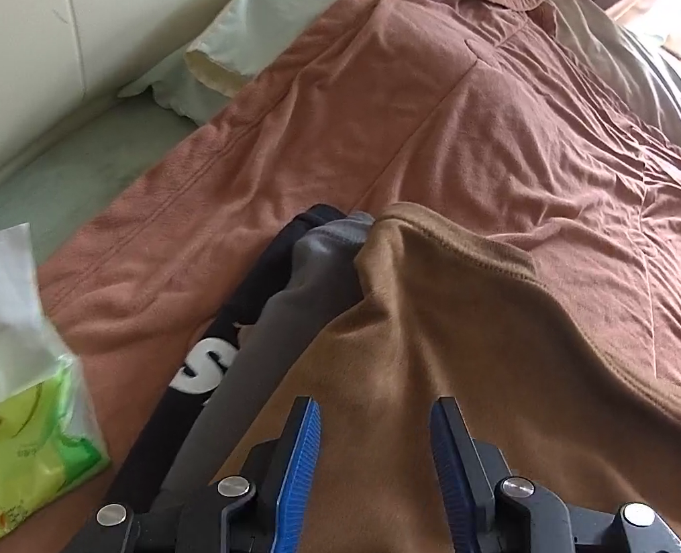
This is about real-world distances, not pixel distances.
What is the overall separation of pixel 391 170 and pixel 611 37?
33.61 inches

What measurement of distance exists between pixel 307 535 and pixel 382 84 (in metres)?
0.328

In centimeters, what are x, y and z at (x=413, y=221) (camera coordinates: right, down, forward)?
(3.5, -2.6, 19.5)

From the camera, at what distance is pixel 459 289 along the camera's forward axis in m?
0.185

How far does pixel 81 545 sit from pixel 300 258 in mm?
176

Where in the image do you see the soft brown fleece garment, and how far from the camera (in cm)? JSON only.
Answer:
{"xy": [469, 346], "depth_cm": 18.0}

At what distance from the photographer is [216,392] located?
166 mm

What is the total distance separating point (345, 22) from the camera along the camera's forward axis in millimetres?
324

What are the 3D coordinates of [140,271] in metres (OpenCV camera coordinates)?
(-0.129, -0.005, 0.244)

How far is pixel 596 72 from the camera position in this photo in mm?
654

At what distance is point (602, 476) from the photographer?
14.9cm

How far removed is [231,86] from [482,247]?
269 millimetres

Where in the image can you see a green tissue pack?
(0, 474)

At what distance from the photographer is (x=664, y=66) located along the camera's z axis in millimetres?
726

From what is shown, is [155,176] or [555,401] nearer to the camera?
[555,401]

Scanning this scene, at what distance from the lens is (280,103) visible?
1.031 ft

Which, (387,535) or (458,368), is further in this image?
(458,368)

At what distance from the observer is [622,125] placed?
0.598 metres

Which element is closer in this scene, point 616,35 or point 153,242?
point 153,242
